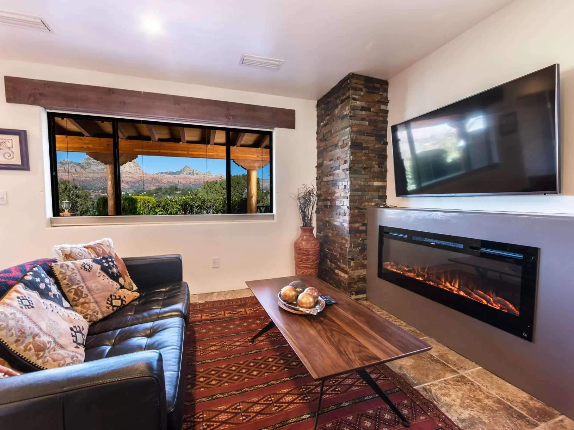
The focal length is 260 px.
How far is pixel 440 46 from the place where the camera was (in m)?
2.27

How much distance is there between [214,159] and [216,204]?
566mm

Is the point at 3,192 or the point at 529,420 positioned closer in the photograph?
the point at 529,420

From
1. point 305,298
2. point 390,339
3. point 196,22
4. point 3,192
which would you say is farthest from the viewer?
point 3,192

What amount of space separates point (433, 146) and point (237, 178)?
7.19 feet

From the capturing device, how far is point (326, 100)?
3162mm

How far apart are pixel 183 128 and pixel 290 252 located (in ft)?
6.70

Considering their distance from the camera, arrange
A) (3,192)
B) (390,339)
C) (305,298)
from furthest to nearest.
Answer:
1. (3,192)
2. (305,298)
3. (390,339)

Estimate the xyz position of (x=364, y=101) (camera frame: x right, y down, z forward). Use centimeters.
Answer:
(83, -121, 276)

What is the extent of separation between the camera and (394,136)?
8.43 ft

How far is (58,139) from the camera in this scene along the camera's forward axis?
106 inches

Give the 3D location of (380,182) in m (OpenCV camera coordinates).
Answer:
(1.04, -0.36, 2.89)

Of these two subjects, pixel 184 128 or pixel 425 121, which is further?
pixel 184 128

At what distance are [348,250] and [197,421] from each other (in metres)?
1.99

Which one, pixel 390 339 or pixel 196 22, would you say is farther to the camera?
pixel 196 22

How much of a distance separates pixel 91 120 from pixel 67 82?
0.39m

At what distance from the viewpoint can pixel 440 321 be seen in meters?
2.03

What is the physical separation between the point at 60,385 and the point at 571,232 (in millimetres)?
2217

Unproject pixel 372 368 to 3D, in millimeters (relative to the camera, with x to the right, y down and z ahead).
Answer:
(576, 1036, 1742)

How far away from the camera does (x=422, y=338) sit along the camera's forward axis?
2.12 metres

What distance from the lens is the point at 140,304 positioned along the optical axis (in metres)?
1.76

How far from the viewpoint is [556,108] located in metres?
1.44

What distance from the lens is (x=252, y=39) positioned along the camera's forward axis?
2.12m
